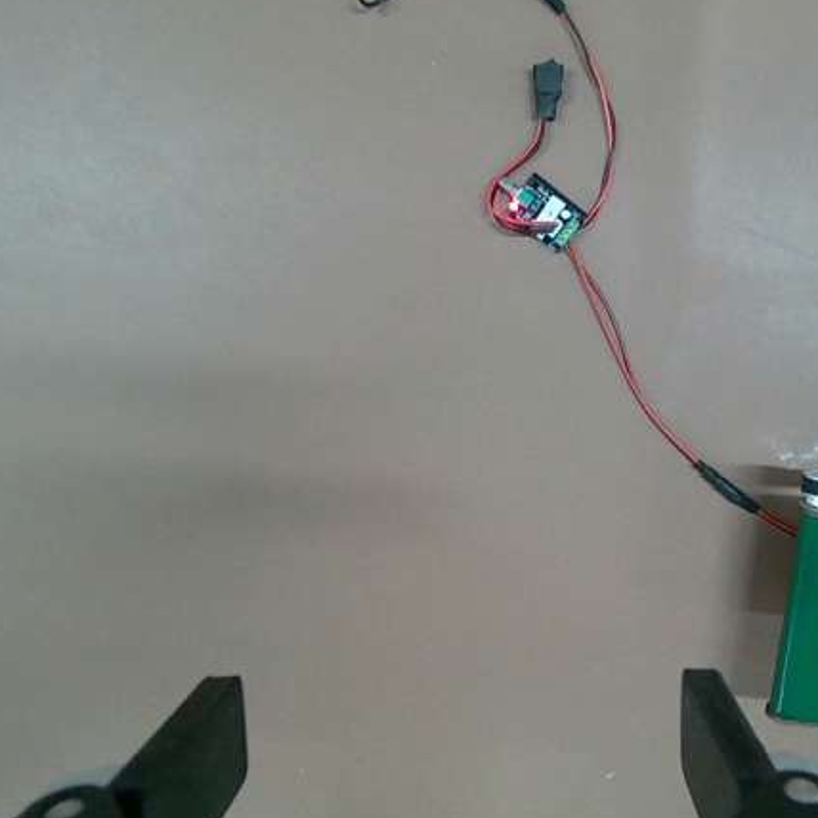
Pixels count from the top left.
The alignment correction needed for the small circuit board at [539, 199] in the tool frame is 2.8 cm right and 17.9 cm up.
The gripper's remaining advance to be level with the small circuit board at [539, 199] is 37.8 cm.
